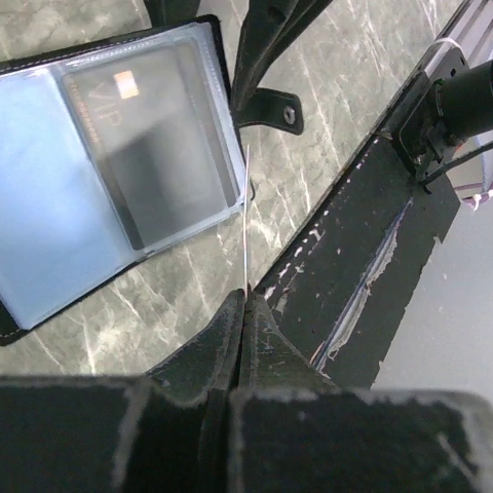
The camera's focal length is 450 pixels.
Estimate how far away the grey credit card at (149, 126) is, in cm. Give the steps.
True size ≈ 8.8 cm
Edge pixels: (125, 58), (186, 227)
Size in pixels = √((186 - 125)² + (227 - 58)²) = 180 px
Depth = focal length · true size / size in pixels = 450 · 8.8 / 180 = 22.0 cm
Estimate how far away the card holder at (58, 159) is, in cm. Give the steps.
True size ≈ 10.5 cm
Edge pixels: (27, 58), (80, 297)
Size in pixels = √((80 - 27)² + (297 - 58)²) = 245 px
Depth = focal length · true size / size in pixels = 450 · 10.5 / 245 = 19.3 cm
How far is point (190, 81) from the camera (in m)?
0.222
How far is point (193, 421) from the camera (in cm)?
4.3
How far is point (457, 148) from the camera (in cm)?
46.2
